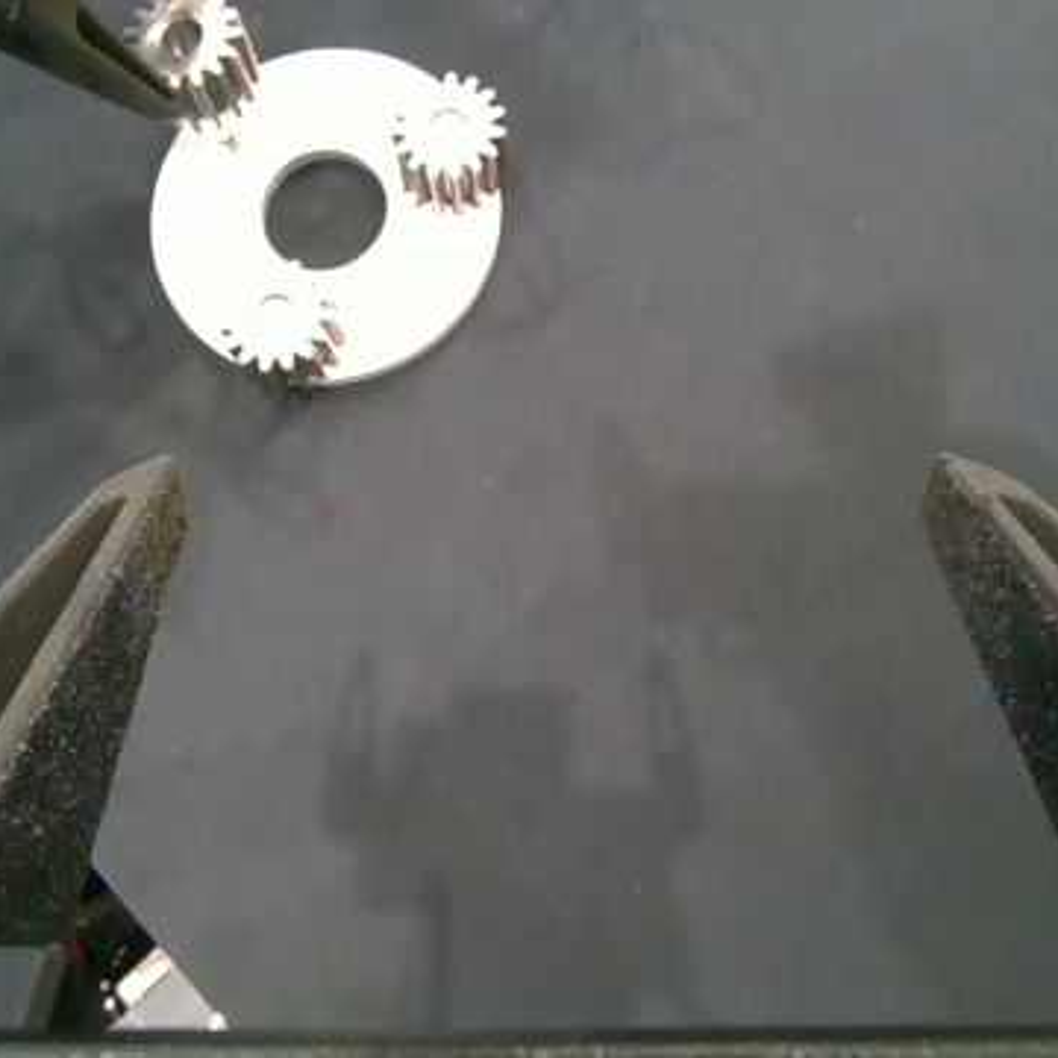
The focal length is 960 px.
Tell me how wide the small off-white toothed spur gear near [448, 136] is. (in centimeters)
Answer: 4 cm
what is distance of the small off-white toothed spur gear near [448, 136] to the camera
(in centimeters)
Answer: 35 cm
